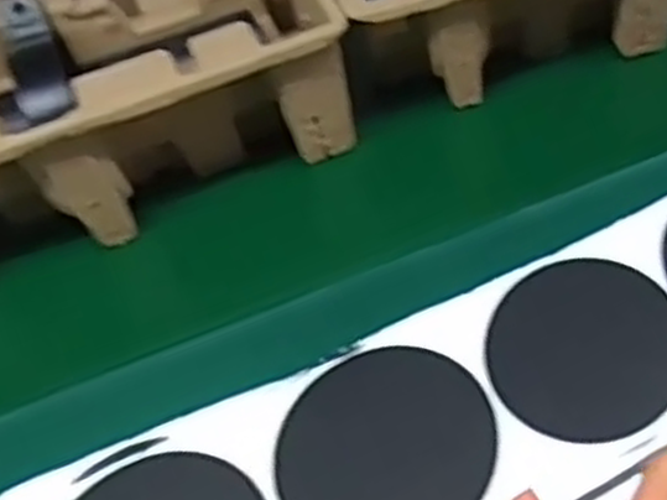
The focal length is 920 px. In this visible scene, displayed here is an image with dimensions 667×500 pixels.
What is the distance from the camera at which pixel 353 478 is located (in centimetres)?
41.1

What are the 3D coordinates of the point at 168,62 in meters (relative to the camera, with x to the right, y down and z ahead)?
(-0.082, -0.100, 0.520)

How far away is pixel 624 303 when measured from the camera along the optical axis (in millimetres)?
425

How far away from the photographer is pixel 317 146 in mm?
587

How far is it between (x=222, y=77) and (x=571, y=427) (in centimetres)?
26.3

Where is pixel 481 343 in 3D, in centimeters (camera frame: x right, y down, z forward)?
(7.0, 4.4, 43.2)

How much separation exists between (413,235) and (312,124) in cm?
16.0

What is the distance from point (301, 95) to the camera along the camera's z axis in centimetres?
54.8

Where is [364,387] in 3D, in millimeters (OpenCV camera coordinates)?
(16, 63, 433)

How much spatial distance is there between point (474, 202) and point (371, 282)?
6.69 inches

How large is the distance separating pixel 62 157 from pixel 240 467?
19.8 centimetres

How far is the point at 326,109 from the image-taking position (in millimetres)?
562

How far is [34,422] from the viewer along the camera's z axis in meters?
0.55

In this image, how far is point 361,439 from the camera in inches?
16.52

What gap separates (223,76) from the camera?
1.695 feet

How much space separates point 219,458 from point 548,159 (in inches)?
13.70

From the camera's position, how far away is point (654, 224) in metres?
0.45

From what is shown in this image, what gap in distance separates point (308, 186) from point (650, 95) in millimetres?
256

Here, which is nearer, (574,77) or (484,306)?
(484,306)
